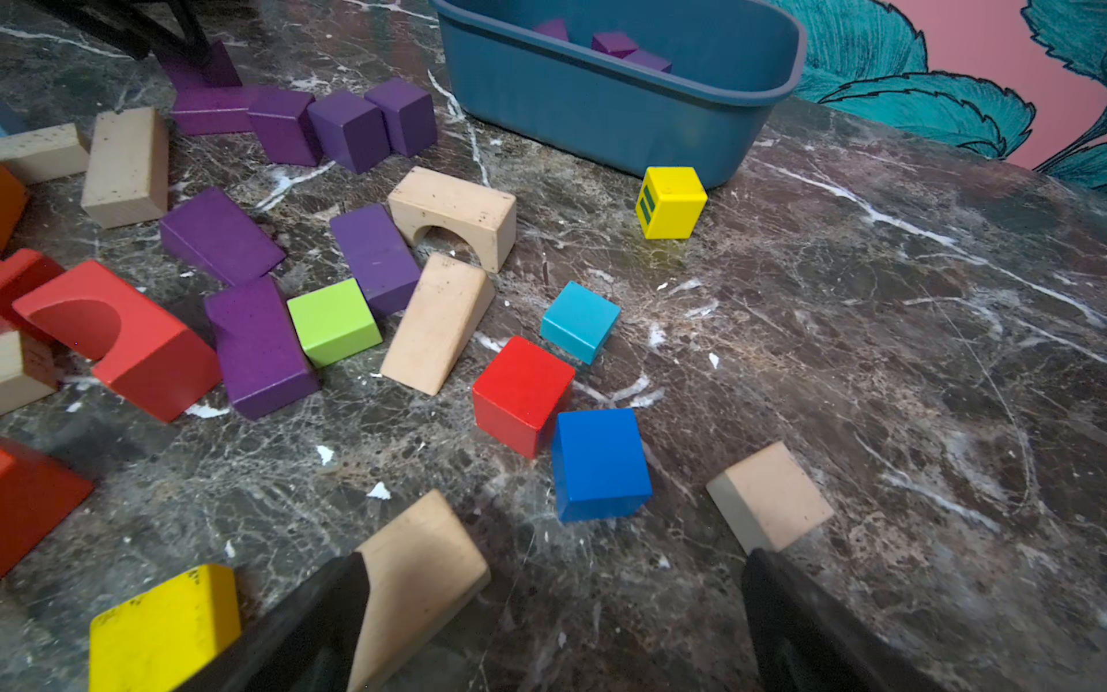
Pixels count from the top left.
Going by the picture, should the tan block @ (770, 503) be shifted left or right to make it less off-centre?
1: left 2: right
1: left

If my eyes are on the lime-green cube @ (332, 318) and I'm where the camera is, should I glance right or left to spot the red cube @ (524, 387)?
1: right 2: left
1: right

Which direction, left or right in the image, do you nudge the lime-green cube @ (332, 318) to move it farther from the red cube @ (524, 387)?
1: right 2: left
2: left

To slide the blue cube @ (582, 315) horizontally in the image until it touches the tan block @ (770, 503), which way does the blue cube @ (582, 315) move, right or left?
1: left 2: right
2: right

